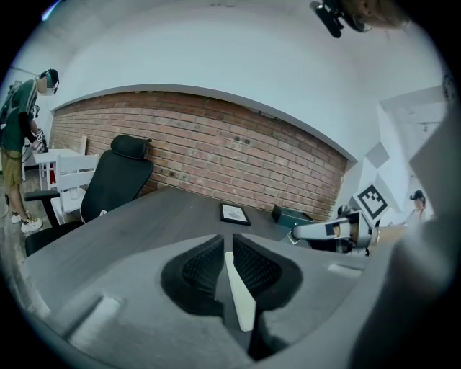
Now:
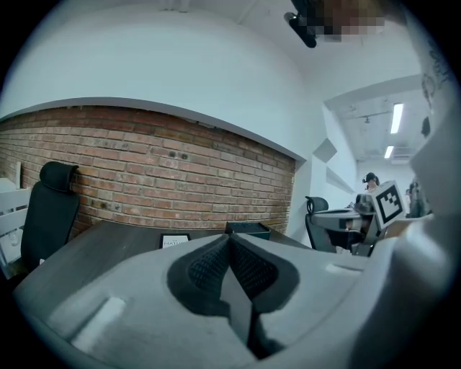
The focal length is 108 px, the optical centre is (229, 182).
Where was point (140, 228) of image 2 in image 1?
[201, 196]
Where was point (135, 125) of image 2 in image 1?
[206, 111]
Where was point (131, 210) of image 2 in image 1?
[196, 181]
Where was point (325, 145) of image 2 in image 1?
[378, 148]
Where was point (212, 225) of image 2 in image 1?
[261, 205]
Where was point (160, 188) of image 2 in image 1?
[224, 166]
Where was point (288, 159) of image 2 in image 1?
[340, 157]
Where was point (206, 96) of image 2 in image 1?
[270, 90]
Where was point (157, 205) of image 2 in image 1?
[219, 179]
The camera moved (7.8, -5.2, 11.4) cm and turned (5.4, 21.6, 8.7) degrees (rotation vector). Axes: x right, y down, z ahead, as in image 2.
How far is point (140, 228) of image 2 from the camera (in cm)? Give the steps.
Same point in image 1: (201, 196)
Lens distortion: too large to triangulate
Depth by eye: about 48.4 cm
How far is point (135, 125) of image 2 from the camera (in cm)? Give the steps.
Same point in image 1: (206, 111)
Lens distortion: too large to triangulate
Depth by eye: about 46.9 cm
